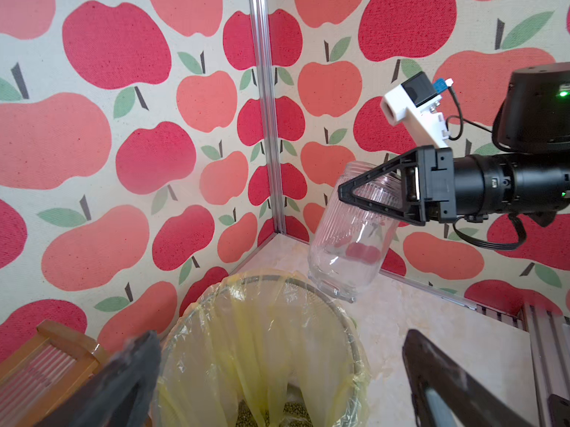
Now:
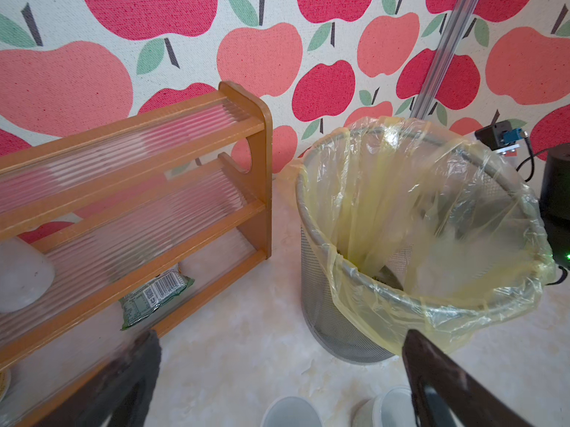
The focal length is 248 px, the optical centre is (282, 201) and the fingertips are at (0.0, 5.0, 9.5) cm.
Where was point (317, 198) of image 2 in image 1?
[188, 394]
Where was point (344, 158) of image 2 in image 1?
[203, 331]
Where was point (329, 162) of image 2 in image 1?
[188, 347]
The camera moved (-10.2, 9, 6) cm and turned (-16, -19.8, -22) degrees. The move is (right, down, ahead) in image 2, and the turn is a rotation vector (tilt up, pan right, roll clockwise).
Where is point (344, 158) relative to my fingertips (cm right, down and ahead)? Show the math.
In image 1: (203, 331)
Lens distortion: small
Corrected for the turn = (203, 331) rotated by (16, 19.8, 22) degrees = (268, 230)
Disparity in x = 268 - 344 = -76 px
Pixels from centre = 268 - 282 = -14 px
Depth = (focal length * move right - pixels from centre * move ahead) / disparity = (248 * (-10.2) - (-14) * 6) / (-76) = (-2529.6 - (-84)) / (-76) = -2445.6 / (-76) = 32.2 cm
Right of the camera ~ 8.1 cm
Down from the camera ~ -5.2 cm
Offset = (right, down, depth) - fingertips = (8.1, -5.2, 32.2) - (0.0, 5.0, 9.5) = (8.1, -10.2, 22.7) cm
Would the fingertips close on that exact spot? no
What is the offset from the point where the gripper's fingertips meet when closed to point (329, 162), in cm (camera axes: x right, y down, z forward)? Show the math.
In image 1: (188, 347)
Lens distortion: small
Corrected for the turn = (188, 347) rotated by (16, 19.8, 22) degrees = (254, 236)
Disparity in x = 254 - 329 = -75 px
Pixels from centre = 254 - 282 = -28 px
Depth = (focal length * move right - pixels from centre * move ahead) / disparity = (248 * (-10.2) - (-28) * 6) / (-75) = (-2529.6 - (-168)) / (-75) = -2361.6 / (-75) = 31.5 cm
Right of the camera ~ 6.0 cm
Down from the camera ~ -4.6 cm
Offset = (right, down, depth) - fingertips = (6.0, -4.6, 31.5) - (0.0, 5.0, 9.5) = (6.0, -9.6, 22.0) cm
Would the fingertips close on that exact spot? no
